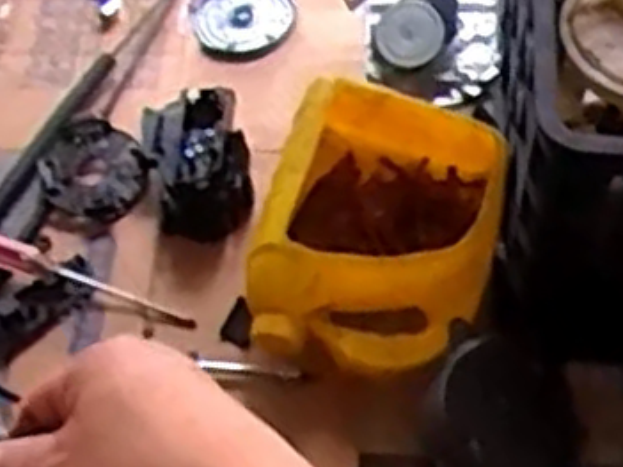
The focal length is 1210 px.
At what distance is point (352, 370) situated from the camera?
90.4 cm

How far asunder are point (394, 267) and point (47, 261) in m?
0.269

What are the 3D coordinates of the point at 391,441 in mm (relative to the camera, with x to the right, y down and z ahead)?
(60, 154, 903)

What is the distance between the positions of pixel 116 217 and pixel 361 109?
8.64 inches

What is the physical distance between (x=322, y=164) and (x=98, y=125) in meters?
0.192

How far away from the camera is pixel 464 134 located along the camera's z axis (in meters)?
1.013

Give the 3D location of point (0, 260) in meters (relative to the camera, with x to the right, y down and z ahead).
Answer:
(-0.239, 0.020, 0.959)

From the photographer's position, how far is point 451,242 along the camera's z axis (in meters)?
0.948

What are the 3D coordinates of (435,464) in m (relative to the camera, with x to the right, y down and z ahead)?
(0.090, 0.165, 0.868)

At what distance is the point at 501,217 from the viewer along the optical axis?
947 millimetres

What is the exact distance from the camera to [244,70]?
1106 mm

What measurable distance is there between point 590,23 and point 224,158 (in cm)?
31.0

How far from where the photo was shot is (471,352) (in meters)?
0.879

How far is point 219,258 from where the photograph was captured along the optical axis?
3.246 ft

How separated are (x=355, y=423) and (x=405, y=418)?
39 mm

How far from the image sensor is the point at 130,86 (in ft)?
3.570

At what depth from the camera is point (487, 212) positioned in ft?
3.103

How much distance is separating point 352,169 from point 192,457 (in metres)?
0.673
